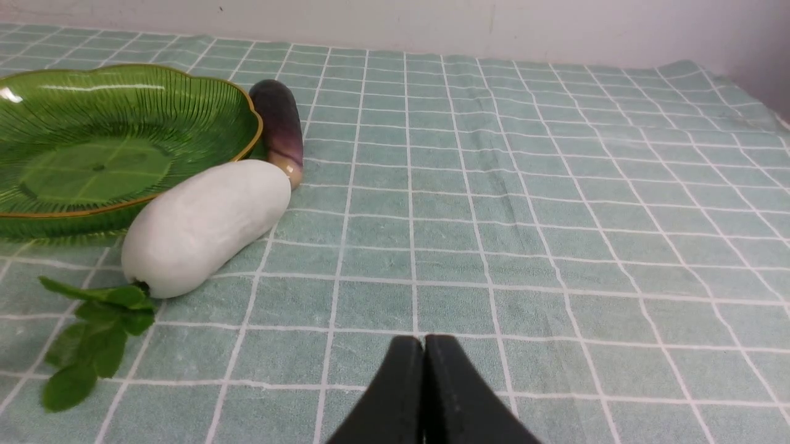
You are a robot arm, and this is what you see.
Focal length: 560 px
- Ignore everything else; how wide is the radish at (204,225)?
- 5 cm
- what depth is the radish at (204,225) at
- 31 cm
